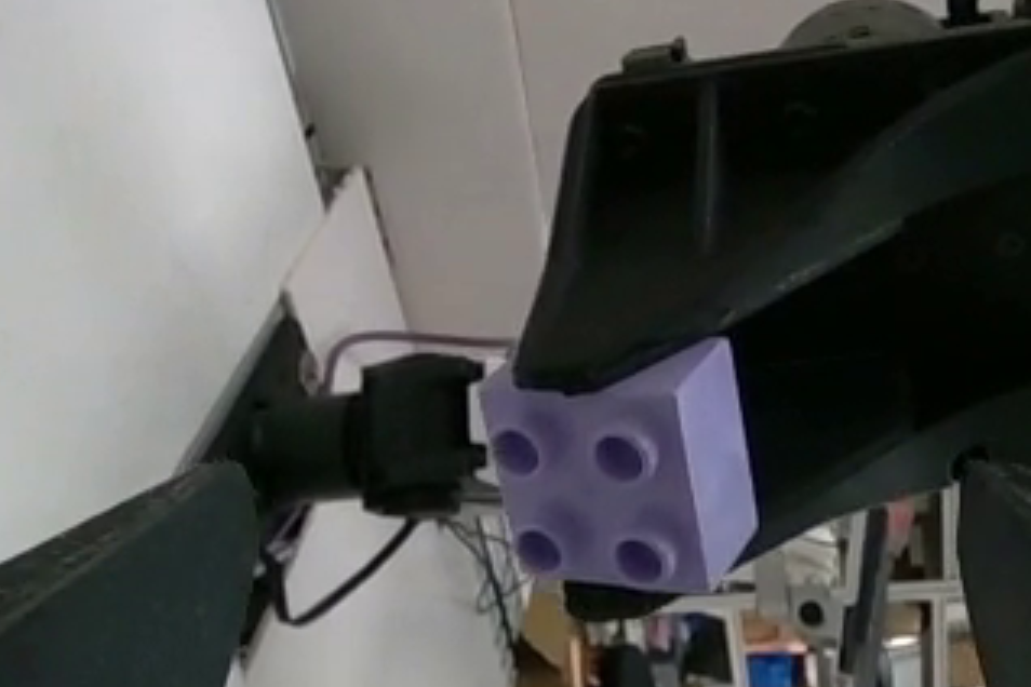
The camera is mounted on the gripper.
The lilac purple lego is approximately 4 centimeters in width.
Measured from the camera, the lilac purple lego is 17 centimeters away.
